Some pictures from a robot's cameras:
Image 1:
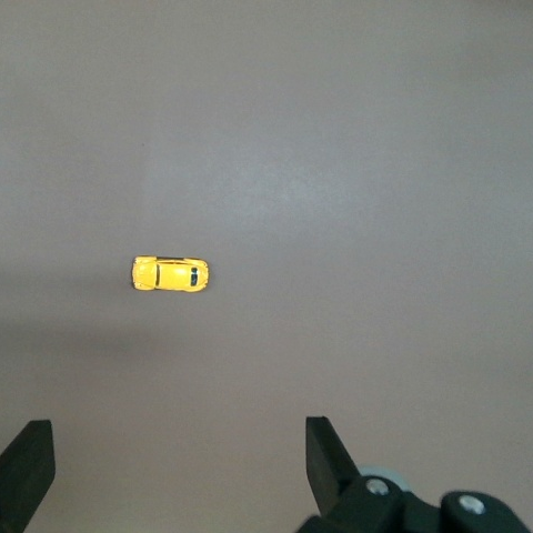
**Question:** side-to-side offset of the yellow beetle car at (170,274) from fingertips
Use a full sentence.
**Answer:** The side-to-side move that centers the gripper on the yellow beetle car at (170,274) is 1.5 in left.

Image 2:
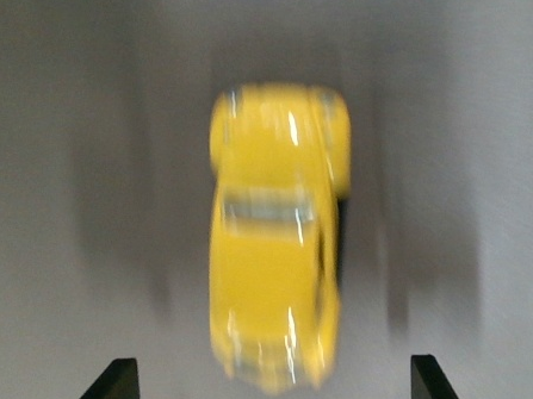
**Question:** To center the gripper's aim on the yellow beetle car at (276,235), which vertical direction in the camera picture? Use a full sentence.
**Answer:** For the fingers to point right at the yellow beetle car at (276,235), the wrist-cam view says move up.

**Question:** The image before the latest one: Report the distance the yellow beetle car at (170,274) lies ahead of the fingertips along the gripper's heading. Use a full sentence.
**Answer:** Moving straight along its axis, the tool tip reaches the level of the yellow beetle car at (170,274) after 16.5 in.

